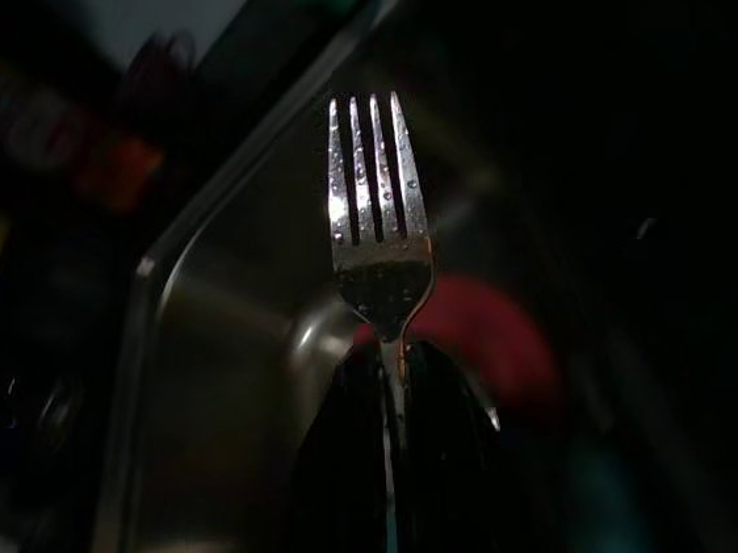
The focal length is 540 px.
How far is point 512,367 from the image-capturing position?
35.8 cm

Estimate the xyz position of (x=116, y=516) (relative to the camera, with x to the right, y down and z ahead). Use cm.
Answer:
(-17.6, 16.8, 36.5)

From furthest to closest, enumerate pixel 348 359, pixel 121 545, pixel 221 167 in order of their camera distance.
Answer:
pixel 221 167
pixel 121 545
pixel 348 359

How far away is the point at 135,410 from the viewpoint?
422 millimetres

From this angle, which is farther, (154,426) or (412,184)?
(154,426)

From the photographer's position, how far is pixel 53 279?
492 mm

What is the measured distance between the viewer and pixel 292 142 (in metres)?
0.45

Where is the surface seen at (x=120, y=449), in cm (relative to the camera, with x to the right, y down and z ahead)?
(-19.0, 13.2, 39.9)

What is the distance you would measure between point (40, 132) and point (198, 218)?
0.17 m

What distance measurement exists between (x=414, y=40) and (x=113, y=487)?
1.282 ft

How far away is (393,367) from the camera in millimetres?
97

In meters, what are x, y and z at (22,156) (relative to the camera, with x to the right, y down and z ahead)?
(-0.322, -0.111, 0.487)

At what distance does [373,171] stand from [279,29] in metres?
0.39

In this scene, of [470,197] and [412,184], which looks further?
[470,197]

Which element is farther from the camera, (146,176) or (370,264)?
(146,176)

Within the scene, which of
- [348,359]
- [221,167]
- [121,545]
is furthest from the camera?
[221,167]

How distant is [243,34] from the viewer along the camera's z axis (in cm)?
53.3

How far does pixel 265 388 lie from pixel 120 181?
25.4 centimetres

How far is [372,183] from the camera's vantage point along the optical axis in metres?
0.13

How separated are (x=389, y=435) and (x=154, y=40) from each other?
1.929 ft

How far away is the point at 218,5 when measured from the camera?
0.57 meters

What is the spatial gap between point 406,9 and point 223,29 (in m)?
0.30

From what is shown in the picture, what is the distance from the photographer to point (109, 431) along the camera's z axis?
0.41 m
